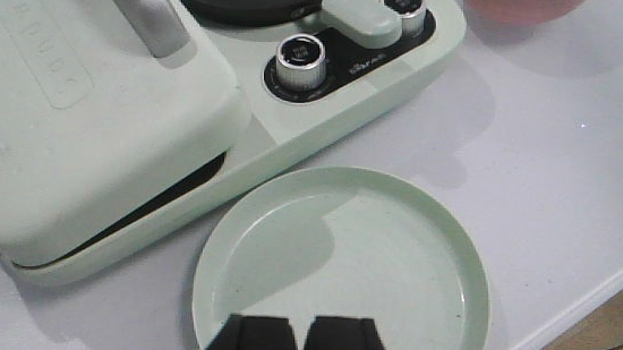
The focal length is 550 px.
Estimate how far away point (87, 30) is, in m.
0.322
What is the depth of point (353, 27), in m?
0.341
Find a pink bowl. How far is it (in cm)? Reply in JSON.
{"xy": [498, 1], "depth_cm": 43.0}
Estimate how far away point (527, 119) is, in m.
0.431
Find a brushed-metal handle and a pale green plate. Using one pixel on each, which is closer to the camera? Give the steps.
Brushed-metal handle: at (144, 3), depth ≈ 28.7 cm
Pale green plate: at (338, 241), depth ≈ 37.7 cm
Depths: 28.7 < 37.7
Closer to the camera: brushed-metal handle
